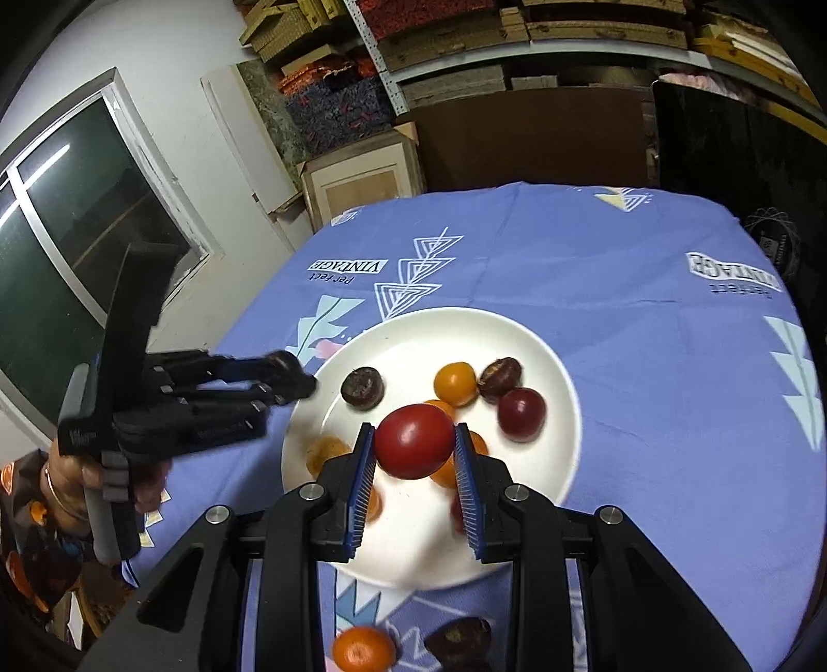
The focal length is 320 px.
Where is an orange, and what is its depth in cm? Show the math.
Position in the image: (455, 381)
Edge pixels: (451, 363), (459, 406)
Span in the image = sqrt((459 - 451)^2 + (406 - 363)^2) = 44 px
True span ≈ 3.6 cm
Distance = focal length * true span / span in the image = 320 * 3.6 / 44 = 26.2 cm
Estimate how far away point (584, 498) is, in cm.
19.2
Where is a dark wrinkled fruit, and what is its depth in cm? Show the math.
Position in the image: (501, 376)
Edge pixels: (479, 393), (519, 363)
Span in the image = sqrt((519 - 479)^2 + (393 - 363)^2) = 50 px
True span ≈ 4.1 cm
Distance = focal length * true span / span in the image = 320 * 4.1 / 50 = 26.2 cm
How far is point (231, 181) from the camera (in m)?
1.086
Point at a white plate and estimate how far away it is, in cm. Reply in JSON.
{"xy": [412, 549], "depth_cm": 20.5}
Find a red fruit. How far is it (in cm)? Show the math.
Position in the image: (414, 437)
Edge pixels: (374, 441), (454, 441)
Span in the image = 454 - 374 = 80 px
True span ≈ 2.9 cm
Distance = focal length * true span / span in the image = 320 * 2.9 / 80 = 11.6 cm
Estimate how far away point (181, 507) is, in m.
0.299
